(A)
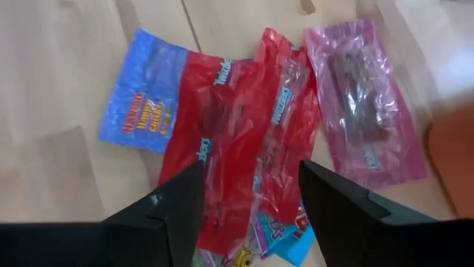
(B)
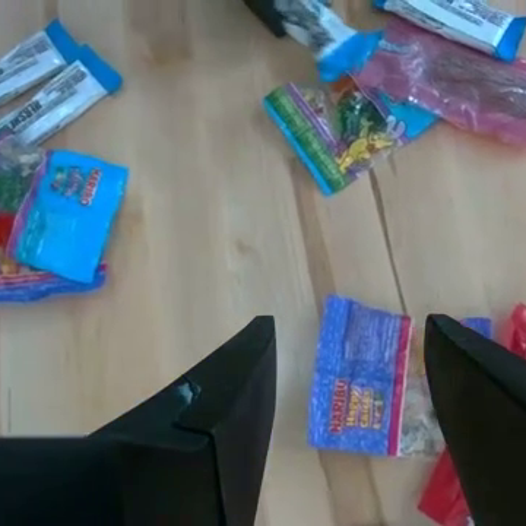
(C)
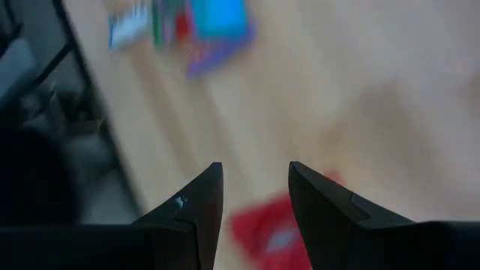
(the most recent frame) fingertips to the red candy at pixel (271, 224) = 111 millimetres
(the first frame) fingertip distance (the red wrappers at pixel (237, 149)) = 28 millimetres
